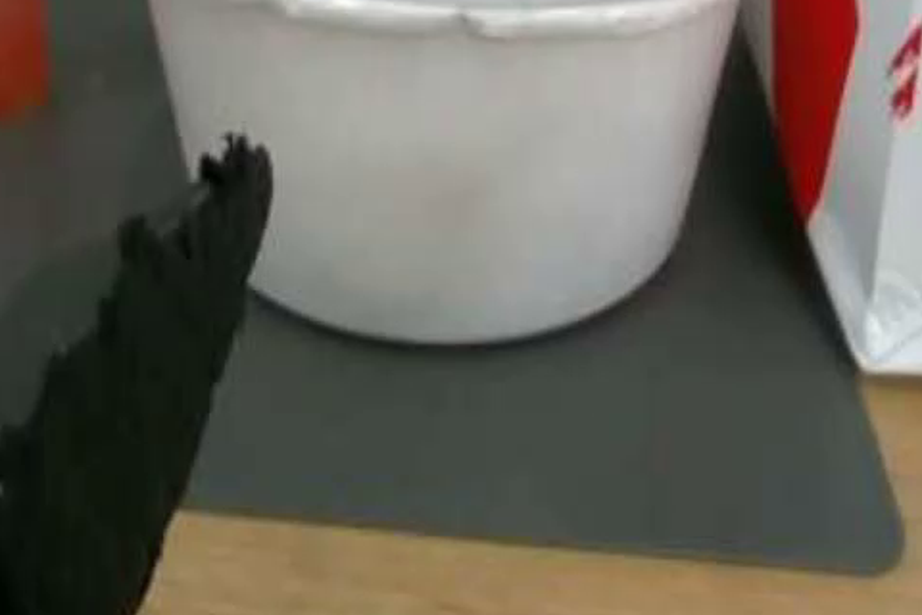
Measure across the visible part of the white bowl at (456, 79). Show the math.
True size ≈ 17.6 cm
Opposite edges: (166, 79), (721, 79)
Size in the image = 721 - 166 = 555 px
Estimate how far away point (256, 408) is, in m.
0.273
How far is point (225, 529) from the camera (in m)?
0.237
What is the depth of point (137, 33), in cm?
51.1
